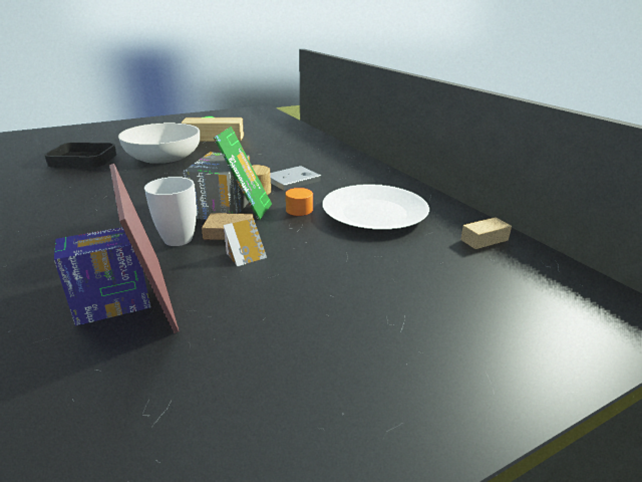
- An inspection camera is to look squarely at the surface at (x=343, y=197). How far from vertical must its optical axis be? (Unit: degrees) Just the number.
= 22
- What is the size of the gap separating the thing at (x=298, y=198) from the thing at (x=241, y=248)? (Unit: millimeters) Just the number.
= 120
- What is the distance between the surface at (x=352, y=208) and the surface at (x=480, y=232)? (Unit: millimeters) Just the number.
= 230
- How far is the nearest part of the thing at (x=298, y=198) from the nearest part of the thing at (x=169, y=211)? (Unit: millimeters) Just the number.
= 161
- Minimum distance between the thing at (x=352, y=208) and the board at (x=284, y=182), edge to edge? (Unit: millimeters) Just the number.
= 89
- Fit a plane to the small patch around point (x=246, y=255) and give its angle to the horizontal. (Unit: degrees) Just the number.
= 49
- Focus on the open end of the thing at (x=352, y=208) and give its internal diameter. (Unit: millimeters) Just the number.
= 181
